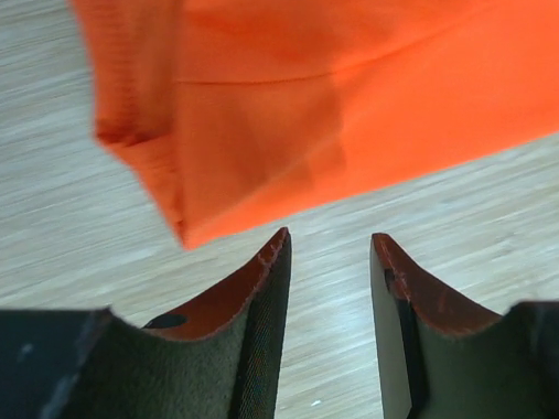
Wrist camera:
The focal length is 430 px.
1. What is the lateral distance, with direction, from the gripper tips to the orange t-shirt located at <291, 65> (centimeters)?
1.5 to the left
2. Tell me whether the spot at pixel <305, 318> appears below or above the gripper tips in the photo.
below
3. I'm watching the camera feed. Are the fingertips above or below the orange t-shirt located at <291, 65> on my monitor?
below
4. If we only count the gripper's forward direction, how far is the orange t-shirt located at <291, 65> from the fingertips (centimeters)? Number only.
5.5
